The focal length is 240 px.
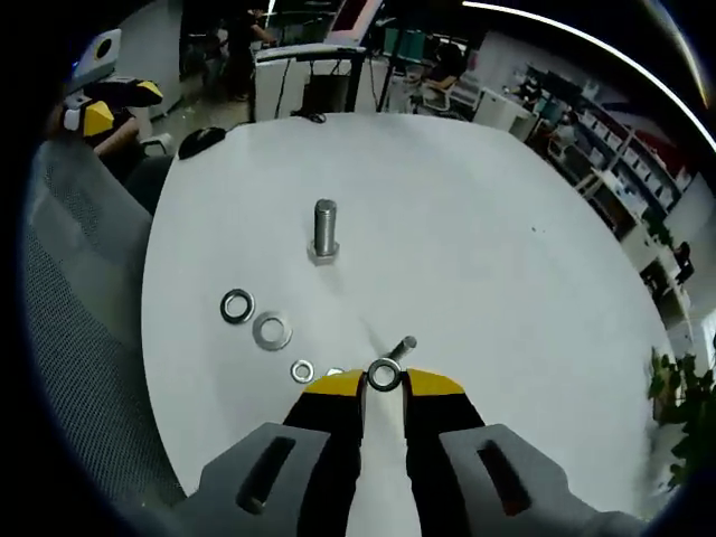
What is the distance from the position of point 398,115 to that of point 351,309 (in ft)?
1.92

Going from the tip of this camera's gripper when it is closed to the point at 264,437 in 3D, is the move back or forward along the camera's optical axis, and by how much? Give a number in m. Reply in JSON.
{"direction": "back", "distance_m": 0.077}

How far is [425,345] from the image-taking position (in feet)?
0.68

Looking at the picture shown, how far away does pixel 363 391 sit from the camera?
3.53 inches

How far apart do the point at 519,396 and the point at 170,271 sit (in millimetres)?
401

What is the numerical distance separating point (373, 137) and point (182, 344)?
18.68 inches

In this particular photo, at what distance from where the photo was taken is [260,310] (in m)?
0.20

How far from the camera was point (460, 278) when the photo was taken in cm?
26.1

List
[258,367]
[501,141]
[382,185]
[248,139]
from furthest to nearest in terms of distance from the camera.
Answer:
[501,141] > [248,139] > [382,185] > [258,367]

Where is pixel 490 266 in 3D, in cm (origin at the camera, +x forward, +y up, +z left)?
(28.2, 0.0, -15.1)

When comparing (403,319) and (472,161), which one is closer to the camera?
(403,319)

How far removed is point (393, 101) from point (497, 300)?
2.26m

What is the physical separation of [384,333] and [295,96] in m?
2.18

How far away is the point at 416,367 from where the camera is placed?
7.58 inches

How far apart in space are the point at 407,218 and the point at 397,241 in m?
0.04

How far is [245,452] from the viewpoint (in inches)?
1.75

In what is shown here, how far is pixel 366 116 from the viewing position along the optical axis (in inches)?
20.32

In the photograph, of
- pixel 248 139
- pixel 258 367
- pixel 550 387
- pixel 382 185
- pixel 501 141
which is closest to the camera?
pixel 258 367

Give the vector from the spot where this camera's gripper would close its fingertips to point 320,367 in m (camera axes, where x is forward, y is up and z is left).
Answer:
(0.051, -0.027, 0.055)

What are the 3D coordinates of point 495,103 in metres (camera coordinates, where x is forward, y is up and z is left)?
(2.415, 2.290, -1.689)

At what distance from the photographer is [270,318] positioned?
0.19m

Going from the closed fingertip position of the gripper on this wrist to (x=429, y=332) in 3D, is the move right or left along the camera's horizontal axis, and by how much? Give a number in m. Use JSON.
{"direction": "right", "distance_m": 0.041}

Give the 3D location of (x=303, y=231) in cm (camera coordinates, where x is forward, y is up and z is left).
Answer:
(25.9, 4.1, 8.0)

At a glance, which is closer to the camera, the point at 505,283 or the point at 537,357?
the point at 537,357

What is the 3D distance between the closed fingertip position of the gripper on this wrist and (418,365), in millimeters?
79

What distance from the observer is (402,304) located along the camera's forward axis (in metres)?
0.23

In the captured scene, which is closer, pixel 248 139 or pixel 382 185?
pixel 382 185
